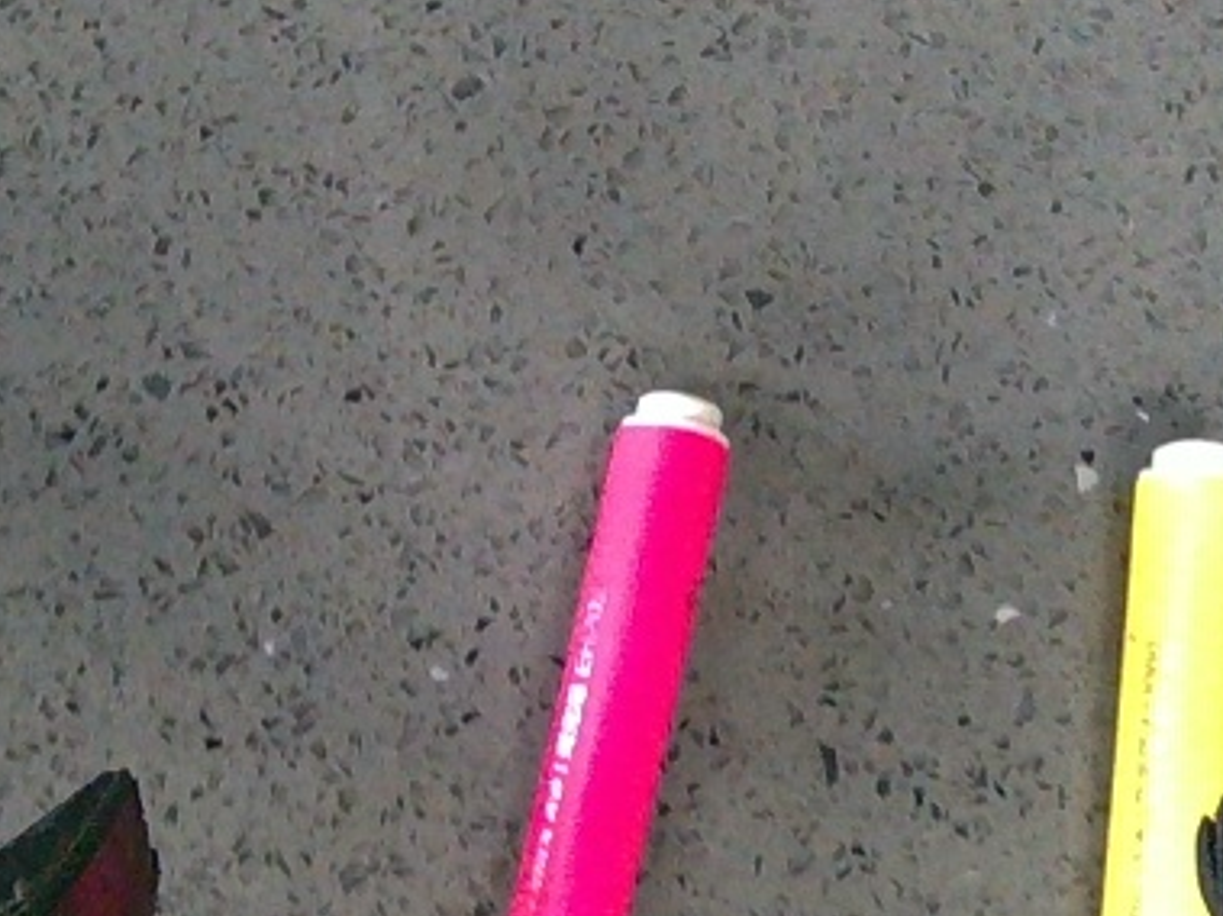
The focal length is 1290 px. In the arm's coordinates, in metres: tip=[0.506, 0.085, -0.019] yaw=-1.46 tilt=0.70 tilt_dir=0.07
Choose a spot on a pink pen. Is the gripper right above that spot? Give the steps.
Pink pen: pixel (611, 785)
Going straight down, the gripper lands at: (589, 793)
Offset right in the picture ≈ 0.002 m
Offset up in the picture ≈ 0.002 m
Picture right, in the arm's axes = (cos(yaw), sin(yaw)) = (cos(-1.46), sin(-1.46)) = (0.111, -0.994)
Picture up, in the arm's axes = (-sin(yaw), cos(yaw)) = (0.994, 0.111)
Move = offset right × picture right + offset up × picture up = 0.002 × (0.111, -0.994) + 0.002 × (0.994, 0.111) = (0.002, -0.002) m
Target = tip + move = (0.506, 0.085) + (0.002, -0.002) = (0.508, 0.083) m
Length of the move = √(0.002² + (-0.002)²) = 0.003 m
Lined up (within 0.02 m)? 0.003 < 0.02, so yes
